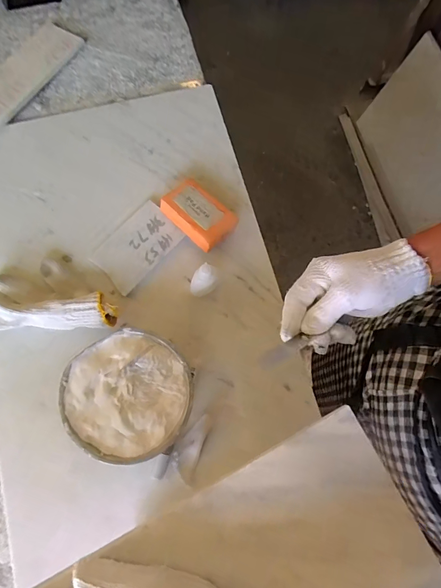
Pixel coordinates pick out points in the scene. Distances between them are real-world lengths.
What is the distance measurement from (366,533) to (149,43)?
724mm

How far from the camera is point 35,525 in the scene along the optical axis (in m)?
0.425

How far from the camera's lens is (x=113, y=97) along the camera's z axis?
0.577m

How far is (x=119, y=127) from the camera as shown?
54.4cm

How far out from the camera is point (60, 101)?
0.573m

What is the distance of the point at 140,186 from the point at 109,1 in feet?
1.254

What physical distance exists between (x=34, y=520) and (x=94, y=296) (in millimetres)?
272

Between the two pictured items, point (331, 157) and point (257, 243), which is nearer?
point (257, 243)

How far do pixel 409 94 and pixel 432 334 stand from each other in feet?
3.785

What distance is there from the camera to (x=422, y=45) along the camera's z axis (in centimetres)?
111.8

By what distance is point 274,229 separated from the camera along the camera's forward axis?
1356 mm

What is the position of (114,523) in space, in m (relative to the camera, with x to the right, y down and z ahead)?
(-0.121, 0.263, 0.413)

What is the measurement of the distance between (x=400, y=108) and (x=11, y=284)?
1339mm

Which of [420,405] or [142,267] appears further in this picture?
[142,267]

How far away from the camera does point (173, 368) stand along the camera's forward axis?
0.426 meters

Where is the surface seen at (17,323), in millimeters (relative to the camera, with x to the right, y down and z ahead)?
(-258, 37, 458)

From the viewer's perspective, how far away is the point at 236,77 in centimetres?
141.2

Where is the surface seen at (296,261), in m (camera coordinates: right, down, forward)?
(0.276, -0.119, 1.313)

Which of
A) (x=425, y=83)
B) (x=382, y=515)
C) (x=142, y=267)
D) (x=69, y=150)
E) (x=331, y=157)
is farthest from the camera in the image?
(x=331, y=157)

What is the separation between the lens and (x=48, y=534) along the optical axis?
419 millimetres

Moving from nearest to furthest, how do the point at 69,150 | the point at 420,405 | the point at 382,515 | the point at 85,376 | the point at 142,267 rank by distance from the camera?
the point at 382,515, the point at 420,405, the point at 85,376, the point at 142,267, the point at 69,150

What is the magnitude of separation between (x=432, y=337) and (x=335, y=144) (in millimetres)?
1280
